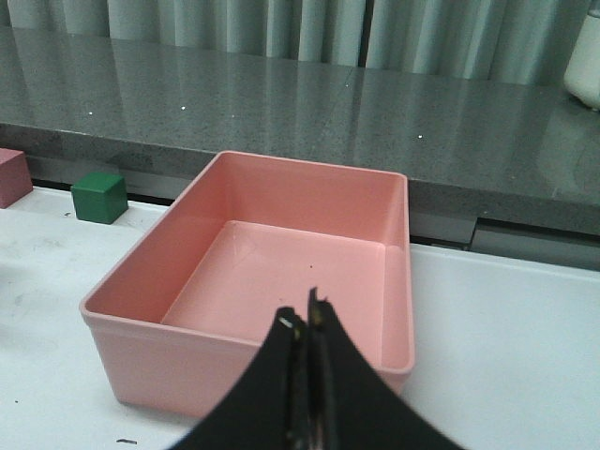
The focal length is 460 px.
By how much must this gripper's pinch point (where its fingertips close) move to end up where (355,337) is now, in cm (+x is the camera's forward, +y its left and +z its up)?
(33.9, -5.5, -8.9)

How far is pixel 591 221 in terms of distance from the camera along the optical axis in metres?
0.553

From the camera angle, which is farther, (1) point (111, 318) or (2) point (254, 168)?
(2) point (254, 168)

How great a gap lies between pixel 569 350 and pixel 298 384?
0.478 metres

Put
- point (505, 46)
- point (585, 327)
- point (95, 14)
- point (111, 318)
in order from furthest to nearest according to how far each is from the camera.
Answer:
point (95, 14) > point (505, 46) > point (585, 327) > point (111, 318)

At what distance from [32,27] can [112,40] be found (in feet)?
0.874

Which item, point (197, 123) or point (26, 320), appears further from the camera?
point (197, 123)

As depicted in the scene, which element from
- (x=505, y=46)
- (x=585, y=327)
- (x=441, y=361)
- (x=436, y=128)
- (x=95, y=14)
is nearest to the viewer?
(x=441, y=361)

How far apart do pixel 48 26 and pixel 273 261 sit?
1.118 m

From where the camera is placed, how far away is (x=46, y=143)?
25.57 inches

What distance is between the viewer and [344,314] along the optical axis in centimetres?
48.2

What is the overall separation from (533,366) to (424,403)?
126 millimetres

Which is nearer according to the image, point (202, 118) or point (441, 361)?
point (441, 361)

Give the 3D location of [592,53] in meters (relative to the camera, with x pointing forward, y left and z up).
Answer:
(0.866, -0.550, 0.299)

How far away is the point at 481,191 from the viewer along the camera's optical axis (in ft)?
1.848

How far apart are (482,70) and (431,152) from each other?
0.561 metres

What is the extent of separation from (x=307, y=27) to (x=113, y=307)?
0.933 meters

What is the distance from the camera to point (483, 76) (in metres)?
1.106

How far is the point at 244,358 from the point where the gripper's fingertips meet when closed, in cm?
21.4

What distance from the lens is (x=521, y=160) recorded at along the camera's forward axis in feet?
2.136

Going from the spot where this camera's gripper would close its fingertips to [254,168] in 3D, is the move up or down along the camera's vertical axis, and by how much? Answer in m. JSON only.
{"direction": "up", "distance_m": 0.090}

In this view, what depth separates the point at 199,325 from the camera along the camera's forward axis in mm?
453

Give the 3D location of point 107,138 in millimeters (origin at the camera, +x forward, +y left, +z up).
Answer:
(626, 255, 102)

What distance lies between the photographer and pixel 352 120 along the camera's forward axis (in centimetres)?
76.2

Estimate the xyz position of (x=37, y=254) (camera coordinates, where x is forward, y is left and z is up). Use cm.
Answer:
(54.7, 30.5, -4.7)

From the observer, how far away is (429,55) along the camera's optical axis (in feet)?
3.596

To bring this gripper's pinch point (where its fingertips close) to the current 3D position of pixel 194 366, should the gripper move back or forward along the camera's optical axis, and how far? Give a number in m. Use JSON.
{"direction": "forward", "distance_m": 0.215}
